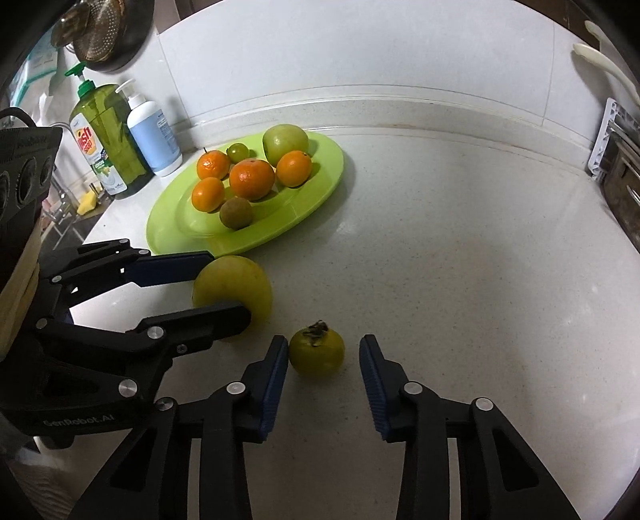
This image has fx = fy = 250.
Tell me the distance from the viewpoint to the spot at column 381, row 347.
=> 13.5 cm
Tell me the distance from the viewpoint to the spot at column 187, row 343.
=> 8.9 cm
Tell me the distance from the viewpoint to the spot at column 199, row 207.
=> 21.0 cm
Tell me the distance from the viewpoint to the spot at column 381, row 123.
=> 29.3 cm
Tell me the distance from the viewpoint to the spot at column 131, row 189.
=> 31.5 cm
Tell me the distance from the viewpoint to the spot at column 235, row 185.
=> 20.3 cm
